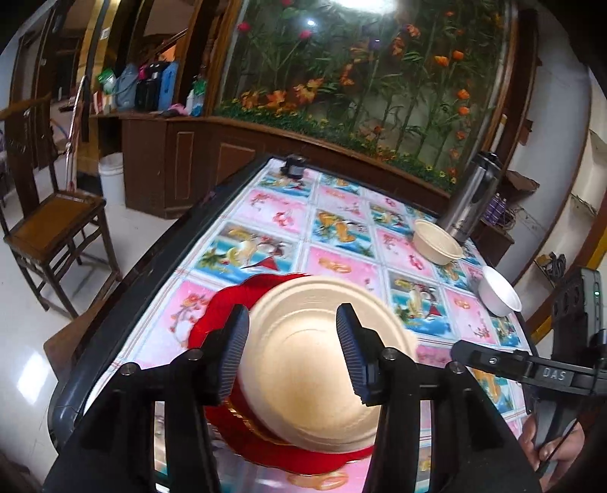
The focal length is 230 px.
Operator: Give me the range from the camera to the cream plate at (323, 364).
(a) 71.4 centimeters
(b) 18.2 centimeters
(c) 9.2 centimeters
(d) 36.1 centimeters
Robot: b
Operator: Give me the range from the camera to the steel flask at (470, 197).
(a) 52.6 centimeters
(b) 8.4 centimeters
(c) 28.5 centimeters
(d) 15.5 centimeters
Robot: a
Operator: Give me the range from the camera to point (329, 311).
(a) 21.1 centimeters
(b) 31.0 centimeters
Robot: a
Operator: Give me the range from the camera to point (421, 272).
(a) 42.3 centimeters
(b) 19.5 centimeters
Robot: a
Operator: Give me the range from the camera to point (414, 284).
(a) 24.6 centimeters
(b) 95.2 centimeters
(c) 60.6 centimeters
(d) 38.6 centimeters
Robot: d
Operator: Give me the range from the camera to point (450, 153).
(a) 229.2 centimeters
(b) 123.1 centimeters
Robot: b
